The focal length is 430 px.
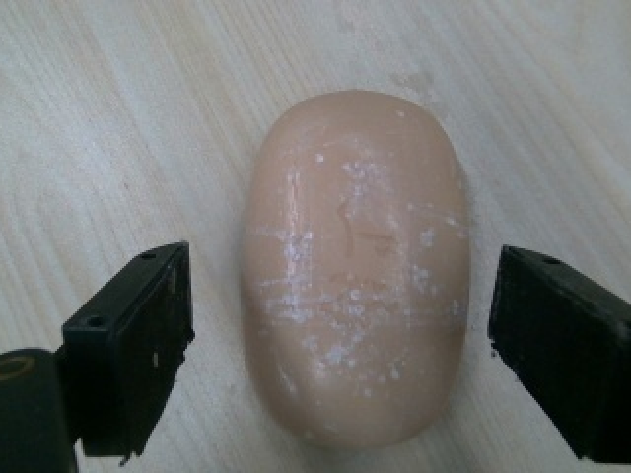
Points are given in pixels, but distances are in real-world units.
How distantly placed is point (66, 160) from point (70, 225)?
0.80 inches

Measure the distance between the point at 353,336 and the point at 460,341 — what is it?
29 mm

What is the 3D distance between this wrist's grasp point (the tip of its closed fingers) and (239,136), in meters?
0.049

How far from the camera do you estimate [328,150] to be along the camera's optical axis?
10.6 centimetres

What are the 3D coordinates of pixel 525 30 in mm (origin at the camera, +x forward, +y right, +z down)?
(133, 64, -63)

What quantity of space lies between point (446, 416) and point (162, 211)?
0.104 meters

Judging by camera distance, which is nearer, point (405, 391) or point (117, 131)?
point (405, 391)

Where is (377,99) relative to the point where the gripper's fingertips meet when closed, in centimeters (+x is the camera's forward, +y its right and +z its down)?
(0.2, 1.2, -4.3)

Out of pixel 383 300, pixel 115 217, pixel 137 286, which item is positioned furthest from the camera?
pixel 115 217

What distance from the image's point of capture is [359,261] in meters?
0.103

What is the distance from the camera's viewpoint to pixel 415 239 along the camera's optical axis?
0.104 meters

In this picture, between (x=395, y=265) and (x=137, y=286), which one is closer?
(x=137, y=286)

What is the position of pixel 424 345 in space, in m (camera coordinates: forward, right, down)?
(0.103, 0.026, 0.026)

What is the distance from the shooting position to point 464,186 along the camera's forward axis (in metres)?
0.130

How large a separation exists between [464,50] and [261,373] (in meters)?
0.112

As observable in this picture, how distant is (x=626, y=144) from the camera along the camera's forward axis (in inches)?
5.16

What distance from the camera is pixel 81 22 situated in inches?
5.15

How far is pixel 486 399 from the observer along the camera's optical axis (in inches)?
5.00

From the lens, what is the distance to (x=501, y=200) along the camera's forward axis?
13.0 centimetres

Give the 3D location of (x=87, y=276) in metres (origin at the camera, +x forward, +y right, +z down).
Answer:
(0.127, -0.069, 0.012)

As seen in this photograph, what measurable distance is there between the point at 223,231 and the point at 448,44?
0.089 metres

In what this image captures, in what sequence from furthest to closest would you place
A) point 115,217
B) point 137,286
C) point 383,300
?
point 115,217, point 383,300, point 137,286

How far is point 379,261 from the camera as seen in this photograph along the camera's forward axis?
103 millimetres

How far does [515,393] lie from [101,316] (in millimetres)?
116

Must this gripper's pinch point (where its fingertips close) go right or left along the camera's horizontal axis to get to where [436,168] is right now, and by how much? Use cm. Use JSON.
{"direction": "right", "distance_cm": 2.6}

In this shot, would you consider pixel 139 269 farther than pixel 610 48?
No

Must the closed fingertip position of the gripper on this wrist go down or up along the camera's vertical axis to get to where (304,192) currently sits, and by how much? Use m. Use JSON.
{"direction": "up", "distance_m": 0.017}
